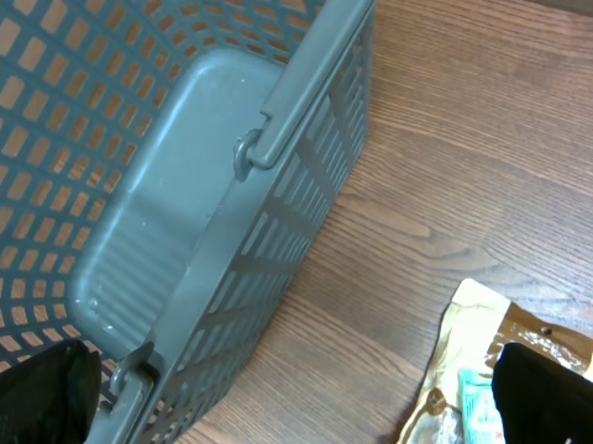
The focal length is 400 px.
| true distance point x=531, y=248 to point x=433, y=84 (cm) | 18.9 |
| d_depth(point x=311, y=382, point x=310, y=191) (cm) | 12.2 |
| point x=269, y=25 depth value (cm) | 36.4 |
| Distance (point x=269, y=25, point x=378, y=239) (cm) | 22.8 |
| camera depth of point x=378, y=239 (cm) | 40.5 |
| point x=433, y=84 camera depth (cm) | 41.8 |
